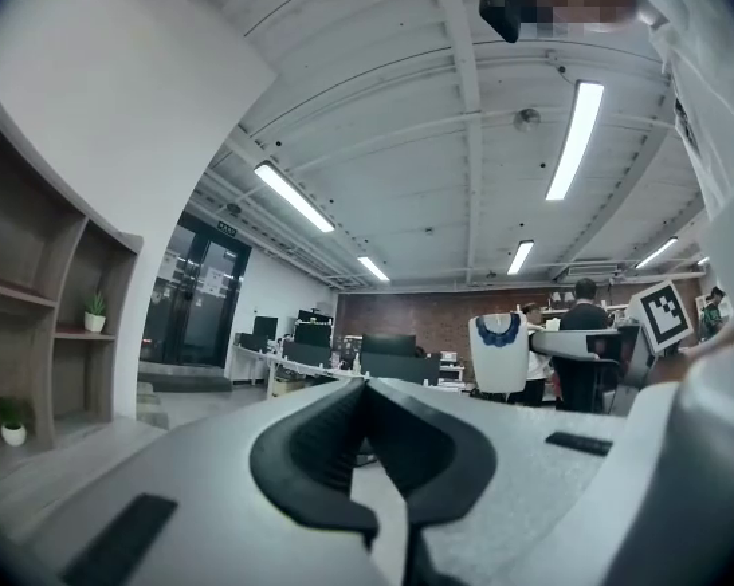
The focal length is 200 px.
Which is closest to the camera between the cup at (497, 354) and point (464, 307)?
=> The cup at (497, 354)
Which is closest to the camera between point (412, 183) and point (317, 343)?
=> Point (412, 183)
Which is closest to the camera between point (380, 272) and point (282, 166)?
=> Point (282, 166)
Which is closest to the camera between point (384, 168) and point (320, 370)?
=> Point (384, 168)
